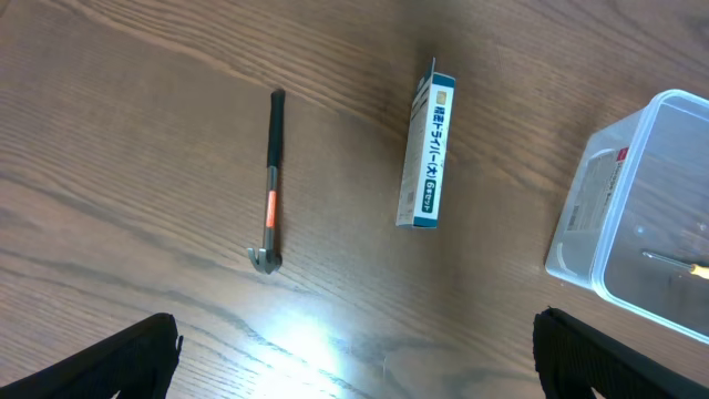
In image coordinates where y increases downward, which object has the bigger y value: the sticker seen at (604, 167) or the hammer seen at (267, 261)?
the hammer
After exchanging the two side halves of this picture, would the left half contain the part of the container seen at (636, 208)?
yes
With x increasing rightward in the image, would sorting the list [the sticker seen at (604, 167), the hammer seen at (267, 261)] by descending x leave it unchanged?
yes
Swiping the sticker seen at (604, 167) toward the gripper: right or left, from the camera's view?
left
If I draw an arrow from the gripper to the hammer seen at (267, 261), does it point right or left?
left
